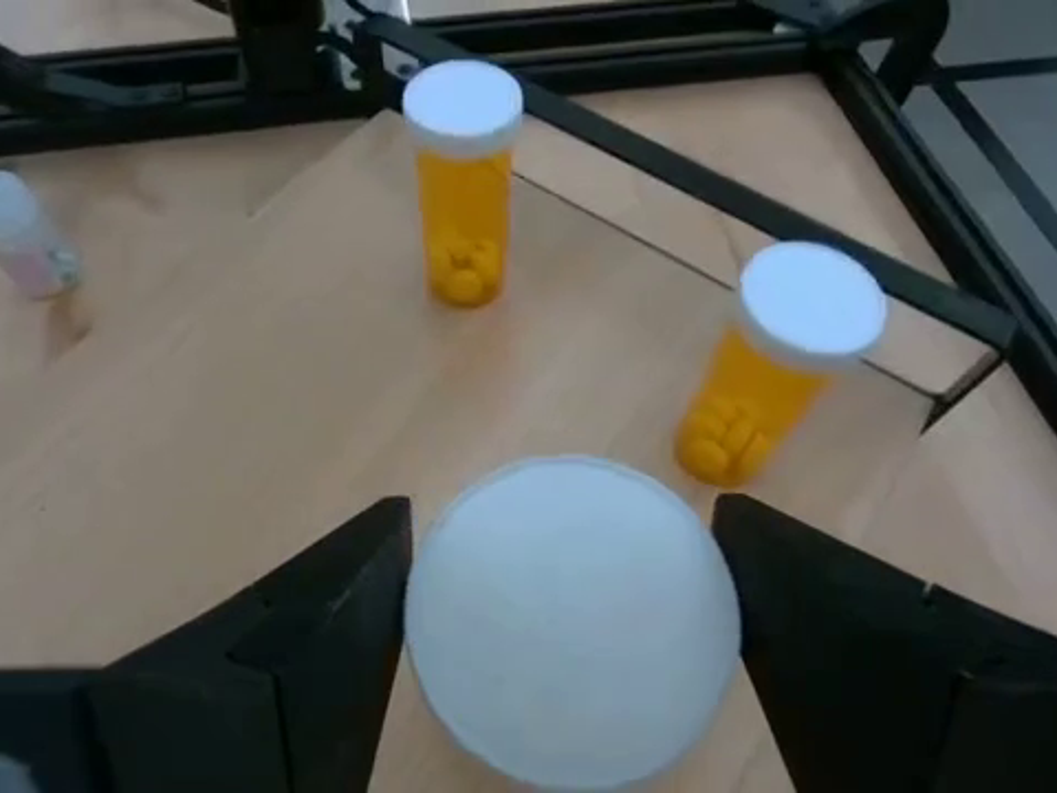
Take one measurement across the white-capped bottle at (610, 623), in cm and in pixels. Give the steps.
Real size ≈ 4.4 cm
Opposite edges: (406, 623), (741, 623)
Apparent size = 741 − 406 = 335 px
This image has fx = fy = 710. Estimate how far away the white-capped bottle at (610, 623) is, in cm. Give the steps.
Depth = focal length × real size ÷ apparent size = 710 × 4.4 ÷ 335 = 9.3 cm
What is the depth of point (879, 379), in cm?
19.2
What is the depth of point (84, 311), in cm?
38.2
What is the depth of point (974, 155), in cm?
170.6
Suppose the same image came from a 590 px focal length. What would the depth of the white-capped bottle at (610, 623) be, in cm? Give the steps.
Depth = focal length × real size ÷ apparent size = 590 × 4.4 ÷ 335 = 7.7 cm
